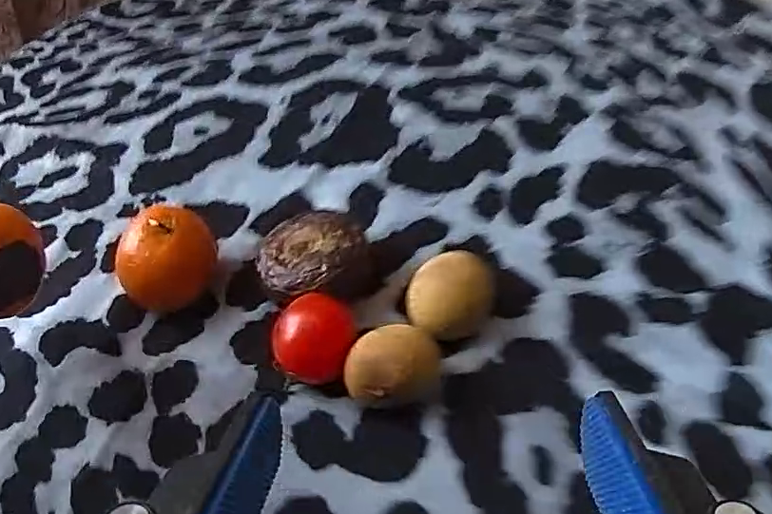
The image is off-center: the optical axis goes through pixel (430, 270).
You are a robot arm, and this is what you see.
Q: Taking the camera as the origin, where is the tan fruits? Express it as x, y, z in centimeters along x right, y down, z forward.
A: -0.9, 3.0, 16.2
